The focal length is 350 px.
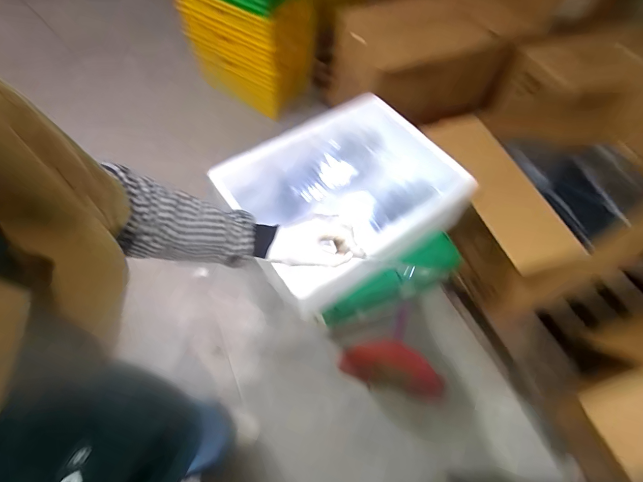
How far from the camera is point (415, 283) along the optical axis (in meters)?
1.027

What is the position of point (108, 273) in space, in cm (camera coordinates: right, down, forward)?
(-15.8, 2.4, 26.0)

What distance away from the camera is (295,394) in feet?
4.223

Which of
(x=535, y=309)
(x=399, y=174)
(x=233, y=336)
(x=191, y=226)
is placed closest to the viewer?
(x=191, y=226)

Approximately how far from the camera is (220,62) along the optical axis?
6.312ft

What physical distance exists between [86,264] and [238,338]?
1.218 meters

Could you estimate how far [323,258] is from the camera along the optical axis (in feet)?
1.537

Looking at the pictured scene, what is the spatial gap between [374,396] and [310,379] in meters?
0.241

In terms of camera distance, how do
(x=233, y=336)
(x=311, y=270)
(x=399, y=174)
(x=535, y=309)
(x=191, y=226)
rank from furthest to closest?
(x=233, y=336)
(x=535, y=309)
(x=399, y=174)
(x=311, y=270)
(x=191, y=226)

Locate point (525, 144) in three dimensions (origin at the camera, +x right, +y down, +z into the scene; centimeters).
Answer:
(67.7, -32.2, 116.6)

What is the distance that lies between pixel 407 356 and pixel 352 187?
0.671 meters

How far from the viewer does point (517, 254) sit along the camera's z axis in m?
1.111

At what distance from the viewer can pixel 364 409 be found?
1217 millimetres

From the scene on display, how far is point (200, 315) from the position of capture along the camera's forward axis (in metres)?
1.417

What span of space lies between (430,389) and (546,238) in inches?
25.56

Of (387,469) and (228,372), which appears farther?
(228,372)

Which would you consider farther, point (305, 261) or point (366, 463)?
point (366, 463)

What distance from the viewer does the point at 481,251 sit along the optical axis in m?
1.177

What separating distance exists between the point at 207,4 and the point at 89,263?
1918mm

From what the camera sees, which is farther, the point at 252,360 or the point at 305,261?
the point at 252,360

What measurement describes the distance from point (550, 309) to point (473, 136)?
665 millimetres

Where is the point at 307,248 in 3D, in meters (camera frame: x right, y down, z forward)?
(-0.019, 0.010, 0.455)

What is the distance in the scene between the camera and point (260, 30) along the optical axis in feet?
5.160
